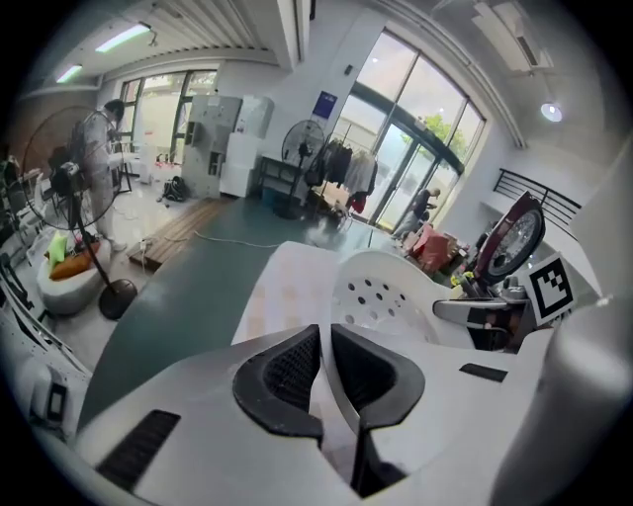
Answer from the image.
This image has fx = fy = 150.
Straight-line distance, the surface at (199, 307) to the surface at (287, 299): 86.2 cm.
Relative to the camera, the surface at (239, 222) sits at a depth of 165.0 cm.
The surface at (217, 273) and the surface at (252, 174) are 187.1 cm apart.
